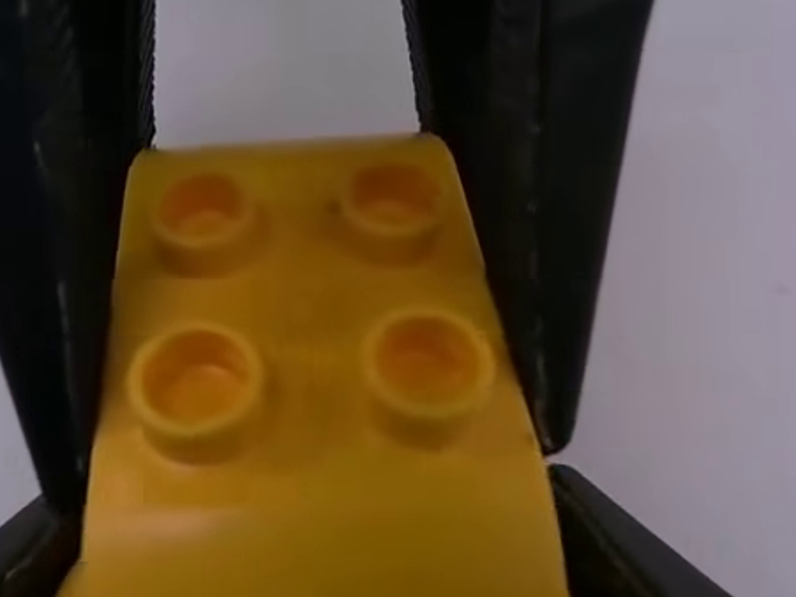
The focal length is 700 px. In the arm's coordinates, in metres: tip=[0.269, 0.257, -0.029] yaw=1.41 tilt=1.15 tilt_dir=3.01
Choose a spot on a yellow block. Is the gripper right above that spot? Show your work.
Yellow block: pixel (320, 497)
Going straight down, the gripper lands at: (321, 512)
Offset right in the picture ≈ 0.002 m
Offset up in the picture ≈ -0.014 m, ignoring height (the point only appears above the landing spot because of the viewpoint)
Picture right, in the arm's axes = (cos(yaw), sin(yaw)) = (cos(1.41), sin(1.41)) = (0.160, 0.987)
Picture up, in the arm's axes = (-sin(yaw), cos(yaw)) = (-0.987, 0.160)
Move = offset right × picture right + offset up × picture up = 0.002 × (0.160, 0.987) + (-0.014) × (-0.987, 0.160) = (0.014, 0.000) m
Target = tip + move = (0.269, 0.257) + (0.014, 0.000) = (0.283, 0.257) m
Length of the move = √(0.014² + 0.000²) = 0.014 m
Lined up (within 0.02 m)? 0.014 < 0.02, so yes
